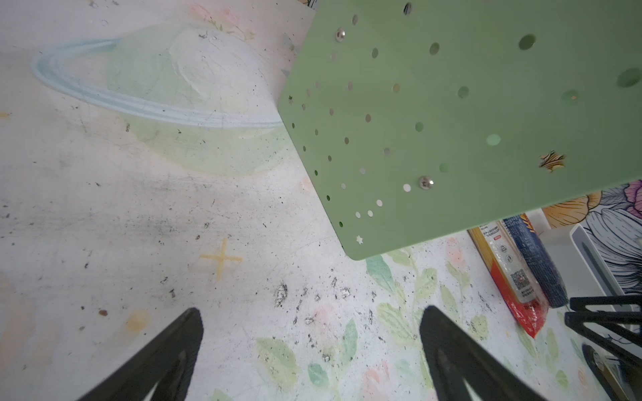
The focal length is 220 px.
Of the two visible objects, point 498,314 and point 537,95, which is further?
point 498,314

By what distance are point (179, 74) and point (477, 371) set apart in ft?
0.996

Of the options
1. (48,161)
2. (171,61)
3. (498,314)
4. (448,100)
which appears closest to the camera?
(448,100)

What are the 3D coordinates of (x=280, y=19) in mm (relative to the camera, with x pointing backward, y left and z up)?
(-360, 52, 261)

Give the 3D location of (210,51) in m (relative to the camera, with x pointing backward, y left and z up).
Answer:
(-0.267, 0.122, 0.157)

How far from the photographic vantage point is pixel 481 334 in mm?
303

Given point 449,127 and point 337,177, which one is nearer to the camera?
point 449,127

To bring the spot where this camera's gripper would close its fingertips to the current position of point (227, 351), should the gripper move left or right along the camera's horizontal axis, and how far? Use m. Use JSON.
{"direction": "left", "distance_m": 0.063}

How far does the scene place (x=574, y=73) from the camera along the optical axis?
0.311 ft

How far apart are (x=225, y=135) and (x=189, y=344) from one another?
191 mm

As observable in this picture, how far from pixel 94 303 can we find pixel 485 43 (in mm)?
267

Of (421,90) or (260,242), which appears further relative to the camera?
(260,242)

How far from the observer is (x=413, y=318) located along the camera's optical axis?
10.21 inches

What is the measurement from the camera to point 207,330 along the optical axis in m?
0.166

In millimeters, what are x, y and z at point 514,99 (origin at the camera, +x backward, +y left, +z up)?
(-111, -100, 44)

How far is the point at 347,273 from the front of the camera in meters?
0.241

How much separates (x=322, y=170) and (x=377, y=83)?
0.101 m

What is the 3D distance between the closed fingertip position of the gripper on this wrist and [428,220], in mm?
114

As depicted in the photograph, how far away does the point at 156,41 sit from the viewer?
23.8 cm

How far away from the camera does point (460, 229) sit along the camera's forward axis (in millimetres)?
148

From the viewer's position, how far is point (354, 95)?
0.186m

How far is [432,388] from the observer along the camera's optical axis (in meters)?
0.237

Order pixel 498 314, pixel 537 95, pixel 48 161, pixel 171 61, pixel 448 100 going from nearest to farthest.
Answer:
pixel 537 95, pixel 448 100, pixel 48 161, pixel 171 61, pixel 498 314

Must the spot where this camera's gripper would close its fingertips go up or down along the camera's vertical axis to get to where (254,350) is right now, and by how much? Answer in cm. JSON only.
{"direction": "down", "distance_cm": 6.3}

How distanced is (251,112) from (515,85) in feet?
0.758

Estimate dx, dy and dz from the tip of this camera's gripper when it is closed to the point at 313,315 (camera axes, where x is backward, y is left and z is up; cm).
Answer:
(-11.3, -0.1, -5.4)

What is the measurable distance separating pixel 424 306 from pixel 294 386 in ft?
0.586
